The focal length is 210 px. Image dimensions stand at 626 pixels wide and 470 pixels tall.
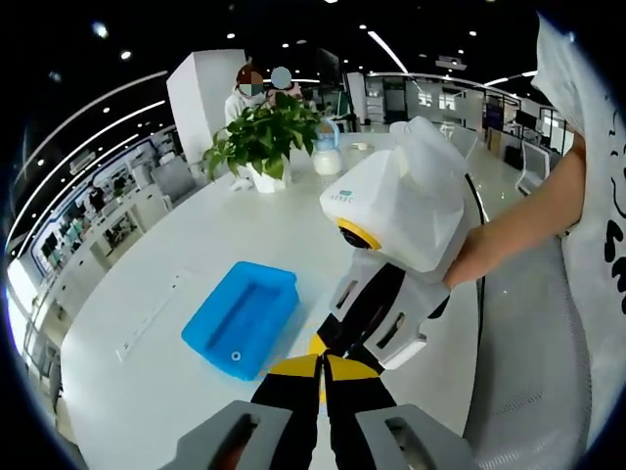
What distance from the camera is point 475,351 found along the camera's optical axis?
20.2 centimetres

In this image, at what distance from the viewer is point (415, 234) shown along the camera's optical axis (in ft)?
0.298

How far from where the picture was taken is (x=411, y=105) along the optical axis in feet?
12.976

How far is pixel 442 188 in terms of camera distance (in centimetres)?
8.4

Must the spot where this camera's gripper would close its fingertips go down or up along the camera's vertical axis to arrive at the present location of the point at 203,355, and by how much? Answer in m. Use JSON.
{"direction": "down", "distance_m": 0.078}

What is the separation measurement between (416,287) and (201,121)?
311.6 cm

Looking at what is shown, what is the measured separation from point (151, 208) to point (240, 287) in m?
2.391

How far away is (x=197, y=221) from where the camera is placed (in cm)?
63.0

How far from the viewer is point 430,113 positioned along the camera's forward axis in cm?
387.1

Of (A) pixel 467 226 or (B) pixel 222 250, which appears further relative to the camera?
(B) pixel 222 250

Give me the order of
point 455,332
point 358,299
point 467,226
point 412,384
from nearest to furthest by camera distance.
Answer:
1. point 467,226
2. point 358,299
3. point 412,384
4. point 455,332

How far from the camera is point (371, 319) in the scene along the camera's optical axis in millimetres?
157

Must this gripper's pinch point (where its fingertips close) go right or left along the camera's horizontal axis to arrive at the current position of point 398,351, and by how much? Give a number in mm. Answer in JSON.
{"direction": "right", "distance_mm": 45}

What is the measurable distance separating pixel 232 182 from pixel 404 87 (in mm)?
5353

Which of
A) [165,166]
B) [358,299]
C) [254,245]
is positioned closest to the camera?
[358,299]

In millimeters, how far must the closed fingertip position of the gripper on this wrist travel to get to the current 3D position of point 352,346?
33

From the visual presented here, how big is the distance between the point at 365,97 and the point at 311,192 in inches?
209.27

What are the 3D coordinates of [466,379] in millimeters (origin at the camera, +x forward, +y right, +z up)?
(178, 184, -165)

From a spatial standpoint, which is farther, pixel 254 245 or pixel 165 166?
pixel 165 166

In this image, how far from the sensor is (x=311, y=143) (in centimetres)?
60.5

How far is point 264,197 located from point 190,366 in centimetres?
55.4

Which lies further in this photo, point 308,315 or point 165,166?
point 165,166

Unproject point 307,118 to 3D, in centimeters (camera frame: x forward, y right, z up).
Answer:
(53.8, -4.8, 40.6)

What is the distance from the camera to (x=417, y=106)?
3.908 metres

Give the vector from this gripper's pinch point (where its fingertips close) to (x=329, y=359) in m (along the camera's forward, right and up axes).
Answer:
(-0.009, 0.000, -0.003)

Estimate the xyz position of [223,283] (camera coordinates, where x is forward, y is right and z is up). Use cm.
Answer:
(30.7, -16.3, -5.3)

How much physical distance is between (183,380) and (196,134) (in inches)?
124.59
